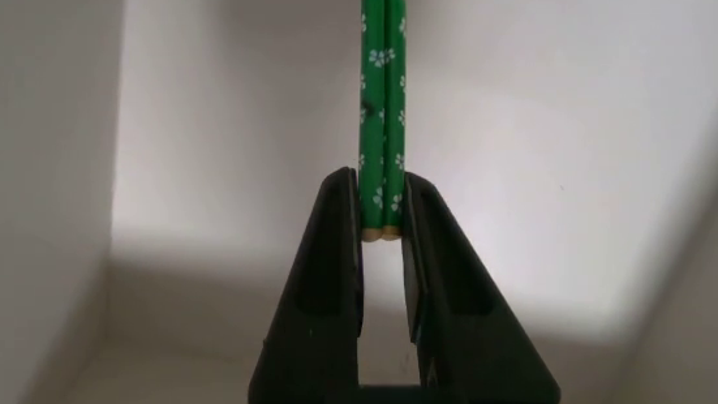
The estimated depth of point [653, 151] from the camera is 24.4 centimeters.
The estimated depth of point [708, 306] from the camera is 23.1 centimeters.
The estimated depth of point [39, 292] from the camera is 18.0 centimeters.
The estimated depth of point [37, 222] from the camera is 16.9 centimeters.
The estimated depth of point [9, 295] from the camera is 16.3 centimeters.
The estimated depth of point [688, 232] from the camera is 24.5 centimeters.
